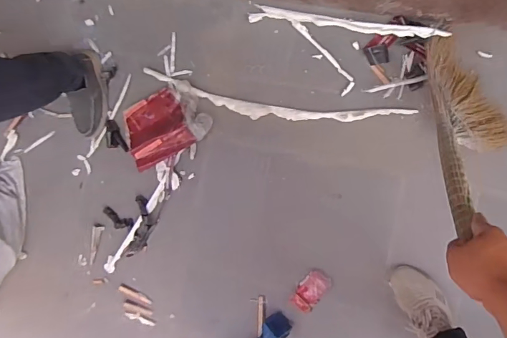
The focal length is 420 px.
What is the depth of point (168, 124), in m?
1.318
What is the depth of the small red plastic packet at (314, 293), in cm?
122.7
